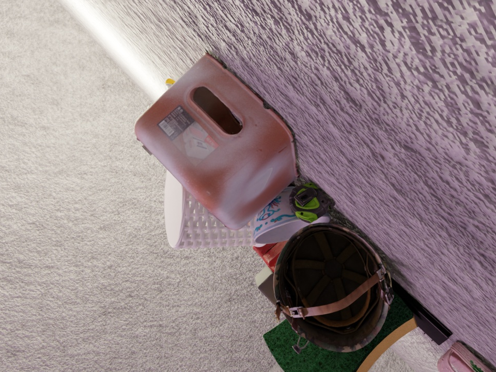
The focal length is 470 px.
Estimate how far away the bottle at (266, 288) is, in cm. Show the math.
Edge pixels: (267, 267), (271, 303)
Physical size ≈ 8.4 cm
Size in pixels = √((271 - 267)² + (303 - 267)²) = 36 px
Depth = focal length · physical size / size in pixels = 470 · 8.4 / 36 = 109.7 cm
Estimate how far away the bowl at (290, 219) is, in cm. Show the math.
Edge pixels: (253, 240), (329, 196)
Physical size ≈ 16.0 cm
Size in pixels = √((329 - 253)² + (240 - 196)²) = 88 px
Depth = focal length · physical size / size in pixels = 470 · 16.0 / 88 = 85.5 cm
